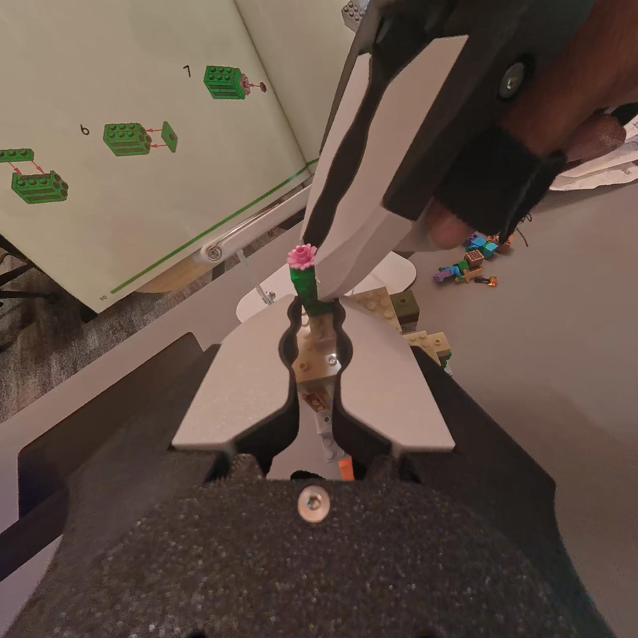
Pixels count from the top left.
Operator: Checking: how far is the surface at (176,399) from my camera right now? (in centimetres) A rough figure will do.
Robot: about 7cm
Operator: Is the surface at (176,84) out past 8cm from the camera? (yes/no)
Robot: yes
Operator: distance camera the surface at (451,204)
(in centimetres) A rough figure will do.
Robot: about 9cm
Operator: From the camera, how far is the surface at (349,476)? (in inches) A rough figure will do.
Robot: about 10in
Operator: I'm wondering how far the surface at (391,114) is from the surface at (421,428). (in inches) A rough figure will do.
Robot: about 4in
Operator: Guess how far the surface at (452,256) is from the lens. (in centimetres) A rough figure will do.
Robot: about 37cm
